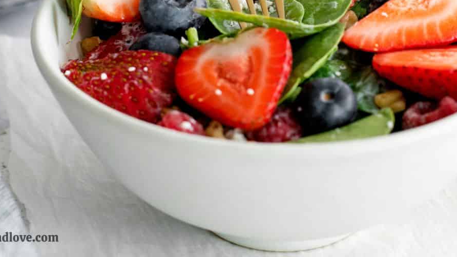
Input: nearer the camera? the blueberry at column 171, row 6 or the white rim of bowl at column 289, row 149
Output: The white rim of bowl
